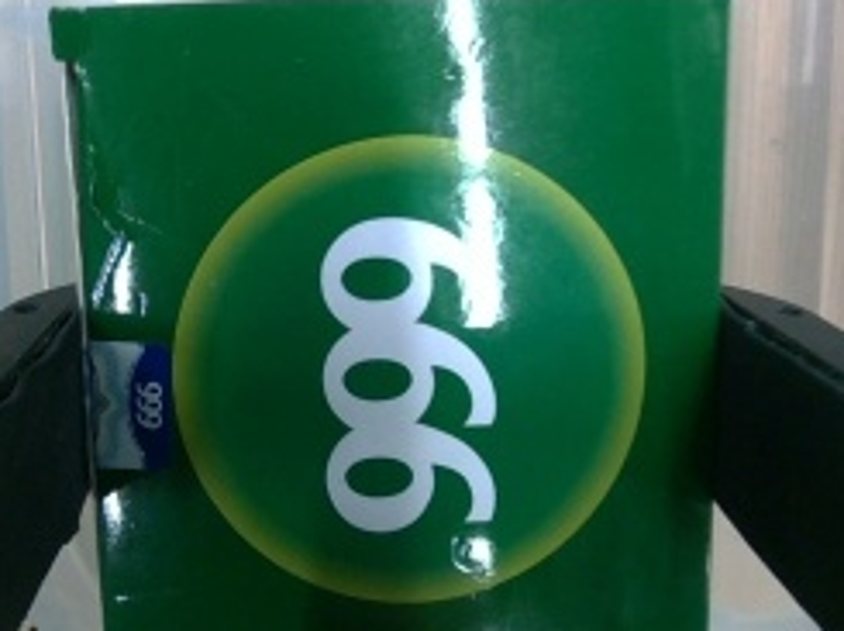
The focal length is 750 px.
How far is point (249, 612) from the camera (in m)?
0.084
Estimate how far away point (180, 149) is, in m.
0.079
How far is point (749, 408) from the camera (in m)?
0.080
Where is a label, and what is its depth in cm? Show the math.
Position in the image: (411, 356)
Edges: (177, 368), (642, 368)
Size in the image = 642 − 177 = 465 px
Real size ≈ 5.0 cm
Distance = focal length × real size ÷ size in the image = 750 × 5.0 ÷ 465 = 8.1 cm
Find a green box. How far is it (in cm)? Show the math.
Position in the image: (401, 181)
Edges: (91, 341), (711, 341)
Size in the image = 711 − 91 = 620 px
Real size ≈ 6.8 cm
Distance = focal length × real size ÷ size in the image = 750 × 6.8 ÷ 620 = 8.2 cm
